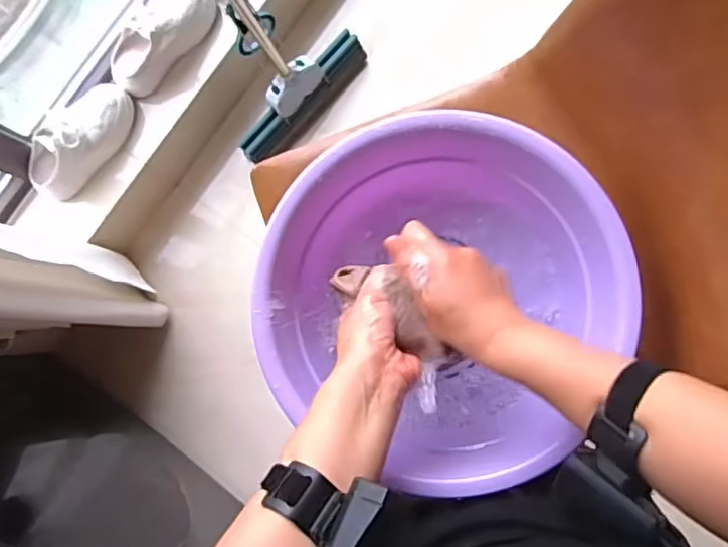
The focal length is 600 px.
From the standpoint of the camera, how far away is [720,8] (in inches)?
14.58

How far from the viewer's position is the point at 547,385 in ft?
1.42

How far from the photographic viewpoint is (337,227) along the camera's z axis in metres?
0.60

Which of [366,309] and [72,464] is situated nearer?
[366,309]

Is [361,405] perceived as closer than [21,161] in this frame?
Yes

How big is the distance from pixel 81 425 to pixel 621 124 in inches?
52.13

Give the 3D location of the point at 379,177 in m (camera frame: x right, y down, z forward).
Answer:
(0.015, -0.094, 0.590)

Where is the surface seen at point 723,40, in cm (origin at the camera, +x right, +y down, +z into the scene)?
(22.5, -14.6, 37.9)

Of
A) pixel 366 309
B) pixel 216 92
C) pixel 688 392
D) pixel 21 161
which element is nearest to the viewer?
pixel 688 392

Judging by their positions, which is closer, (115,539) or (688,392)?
(688,392)

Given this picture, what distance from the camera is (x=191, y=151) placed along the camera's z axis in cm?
147.2

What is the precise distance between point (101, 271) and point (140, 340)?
17.4cm

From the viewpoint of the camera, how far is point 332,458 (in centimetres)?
42.2

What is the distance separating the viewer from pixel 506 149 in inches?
21.39

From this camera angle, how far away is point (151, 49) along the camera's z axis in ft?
4.07

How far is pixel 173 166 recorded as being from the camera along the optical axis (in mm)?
1456

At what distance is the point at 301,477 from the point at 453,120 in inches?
12.89

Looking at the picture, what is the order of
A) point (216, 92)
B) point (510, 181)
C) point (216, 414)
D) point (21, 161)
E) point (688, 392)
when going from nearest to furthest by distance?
point (688, 392) < point (510, 181) < point (21, 161) < point (216, 92) < point (216, 414)

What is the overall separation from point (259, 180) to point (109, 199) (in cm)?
84.1

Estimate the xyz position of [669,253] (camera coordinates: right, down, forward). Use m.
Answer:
(0.261, -0.017, 0.516)

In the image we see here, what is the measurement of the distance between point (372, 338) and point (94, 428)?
1.16 metres

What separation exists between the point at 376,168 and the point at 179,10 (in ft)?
2.96

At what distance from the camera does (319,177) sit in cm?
54.6
